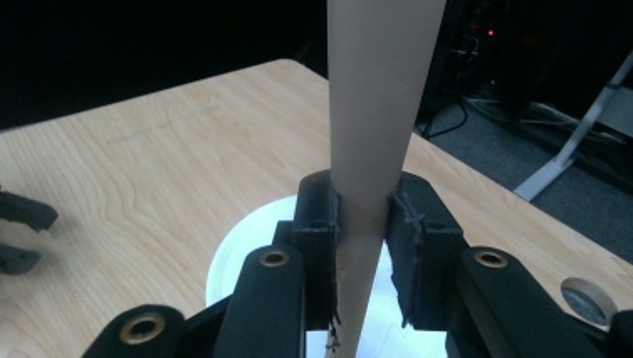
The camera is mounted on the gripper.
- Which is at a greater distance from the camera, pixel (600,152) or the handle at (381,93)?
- pixel (600,152)
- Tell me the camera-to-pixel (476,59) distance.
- 178.8 cm
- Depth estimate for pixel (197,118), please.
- 49.1 cm
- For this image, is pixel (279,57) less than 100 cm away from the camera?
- no
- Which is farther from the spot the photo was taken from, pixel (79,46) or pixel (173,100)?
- pixel (79,46)
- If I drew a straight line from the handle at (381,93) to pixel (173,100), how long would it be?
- 50.4 cm
